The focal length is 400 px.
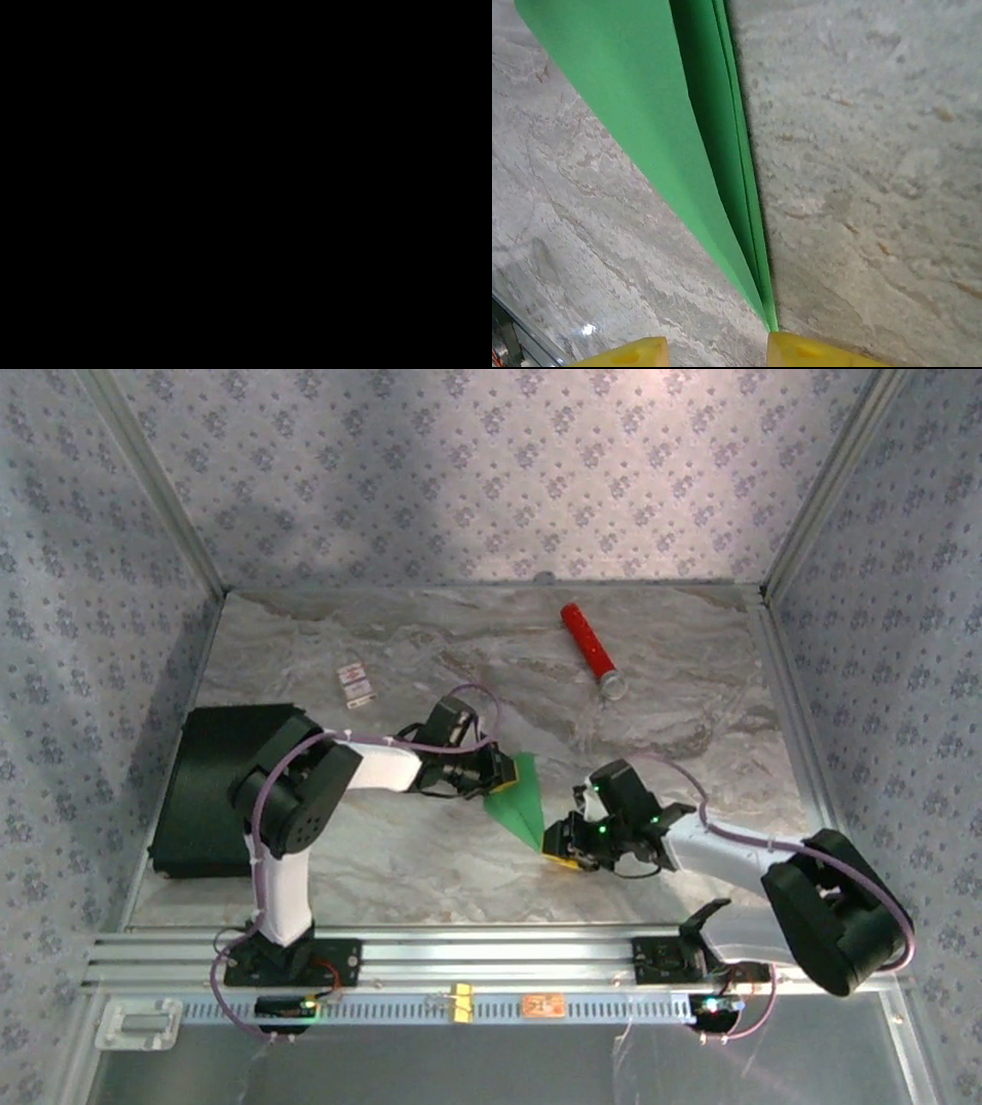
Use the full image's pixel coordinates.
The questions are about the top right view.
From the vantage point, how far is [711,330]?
0.404ft

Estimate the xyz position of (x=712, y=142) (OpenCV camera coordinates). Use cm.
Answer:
(-0.6, -1.0, 9.4)

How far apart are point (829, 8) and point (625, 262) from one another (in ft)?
0.373

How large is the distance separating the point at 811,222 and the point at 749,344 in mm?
48

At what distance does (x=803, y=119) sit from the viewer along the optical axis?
0.257 feet

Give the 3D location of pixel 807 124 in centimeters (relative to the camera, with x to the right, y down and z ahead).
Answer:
(1.3, -1.1, 7.8)

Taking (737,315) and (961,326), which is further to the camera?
(737,315)

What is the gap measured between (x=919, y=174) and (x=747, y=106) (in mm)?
37

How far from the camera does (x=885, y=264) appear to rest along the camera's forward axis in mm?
76

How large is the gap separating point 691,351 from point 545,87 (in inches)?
4.30

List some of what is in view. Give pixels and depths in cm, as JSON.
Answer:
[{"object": "paper", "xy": [663, 90], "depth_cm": 9.9}]

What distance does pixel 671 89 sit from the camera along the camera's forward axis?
0.097 metres

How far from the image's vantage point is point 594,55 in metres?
0.114

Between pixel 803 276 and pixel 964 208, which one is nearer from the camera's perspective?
pixel 964 208

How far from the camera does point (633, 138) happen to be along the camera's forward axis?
4.57 inches

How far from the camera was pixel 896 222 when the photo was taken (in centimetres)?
7.2

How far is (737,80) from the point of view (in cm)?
8.5

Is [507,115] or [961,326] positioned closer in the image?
[961,326]
